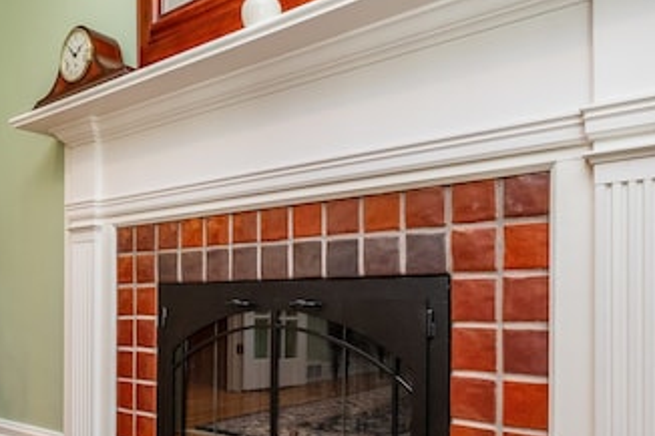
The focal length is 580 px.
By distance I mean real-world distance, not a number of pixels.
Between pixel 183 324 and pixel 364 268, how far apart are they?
0.59m

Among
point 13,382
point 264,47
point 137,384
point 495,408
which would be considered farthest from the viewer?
point 13,382

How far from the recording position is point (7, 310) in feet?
6.96

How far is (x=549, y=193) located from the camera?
113cm

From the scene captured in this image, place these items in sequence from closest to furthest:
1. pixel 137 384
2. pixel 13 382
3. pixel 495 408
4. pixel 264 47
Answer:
pixel 495 408
pixel 264 47
pixel 137 384
pixel 13 382

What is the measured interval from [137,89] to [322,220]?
2.07 ft

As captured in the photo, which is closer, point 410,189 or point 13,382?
point 410,189

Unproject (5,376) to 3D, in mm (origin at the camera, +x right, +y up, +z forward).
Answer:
(-1266, -618, 2084)

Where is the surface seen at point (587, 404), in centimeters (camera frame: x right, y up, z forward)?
(44, -33, 103)

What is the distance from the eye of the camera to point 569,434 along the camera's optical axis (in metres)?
1.03

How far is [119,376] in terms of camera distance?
1.70m

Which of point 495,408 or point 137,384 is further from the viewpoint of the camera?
point 137,384

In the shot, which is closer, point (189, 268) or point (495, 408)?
point (495, 408)

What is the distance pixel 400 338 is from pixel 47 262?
4.61ft

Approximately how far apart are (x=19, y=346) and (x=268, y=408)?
3.96ft

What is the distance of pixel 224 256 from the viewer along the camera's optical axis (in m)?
1.54

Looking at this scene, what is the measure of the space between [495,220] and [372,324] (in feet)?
1.08

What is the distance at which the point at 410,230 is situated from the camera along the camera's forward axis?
1.26m

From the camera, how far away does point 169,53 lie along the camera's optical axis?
5.79 ft

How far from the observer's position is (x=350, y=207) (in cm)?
135

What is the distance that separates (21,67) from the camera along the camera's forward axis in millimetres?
2209

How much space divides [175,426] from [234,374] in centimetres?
25

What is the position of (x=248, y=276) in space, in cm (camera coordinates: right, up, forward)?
(-21, -16, 149)
